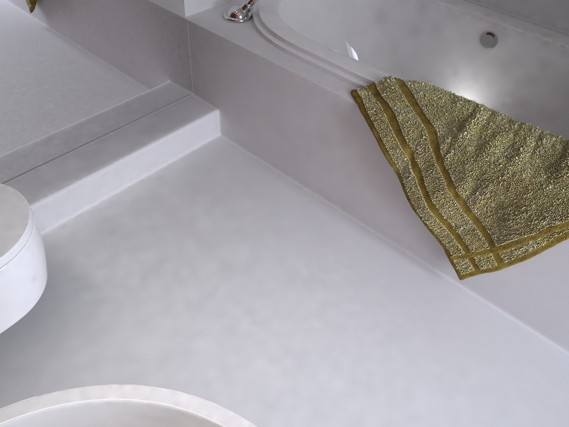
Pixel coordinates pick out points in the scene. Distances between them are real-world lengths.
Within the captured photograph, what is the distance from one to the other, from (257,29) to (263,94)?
255 mm

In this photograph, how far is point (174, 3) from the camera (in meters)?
1.80

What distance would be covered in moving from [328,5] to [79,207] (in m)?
1.38

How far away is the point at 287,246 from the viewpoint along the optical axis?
169 centimetres

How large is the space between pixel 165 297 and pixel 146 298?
0.06 metres

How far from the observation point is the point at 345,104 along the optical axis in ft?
5.10

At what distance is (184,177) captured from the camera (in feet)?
6.29

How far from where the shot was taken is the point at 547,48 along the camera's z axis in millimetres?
1868

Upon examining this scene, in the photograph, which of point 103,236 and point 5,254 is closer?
point 5,254

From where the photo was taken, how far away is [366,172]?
64.7 inches

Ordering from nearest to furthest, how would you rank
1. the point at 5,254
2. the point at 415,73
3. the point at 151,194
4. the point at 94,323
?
the point at 5,254
the point at 94,323
the point at 151,194
the point at 415,73

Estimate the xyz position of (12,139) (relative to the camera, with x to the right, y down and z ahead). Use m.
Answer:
(-0.88, -0.24, 1.59)

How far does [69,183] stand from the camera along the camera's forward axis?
5.49 ft

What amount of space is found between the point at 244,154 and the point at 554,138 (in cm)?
114

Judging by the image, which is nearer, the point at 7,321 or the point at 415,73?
the point at 7,321

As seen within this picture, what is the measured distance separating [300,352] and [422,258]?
0.55 metres

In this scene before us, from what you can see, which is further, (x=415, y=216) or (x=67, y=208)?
(x=67, y=208)

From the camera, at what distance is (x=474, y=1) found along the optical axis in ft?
7.07

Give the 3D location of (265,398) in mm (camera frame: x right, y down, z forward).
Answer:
(-51, 491, 1309)

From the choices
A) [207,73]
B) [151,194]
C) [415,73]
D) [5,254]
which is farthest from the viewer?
[415,73]

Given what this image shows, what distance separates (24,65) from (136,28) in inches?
16.1

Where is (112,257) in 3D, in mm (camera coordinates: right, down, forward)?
(-565, 143, 1618)

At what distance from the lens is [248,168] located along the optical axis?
6.48 ft
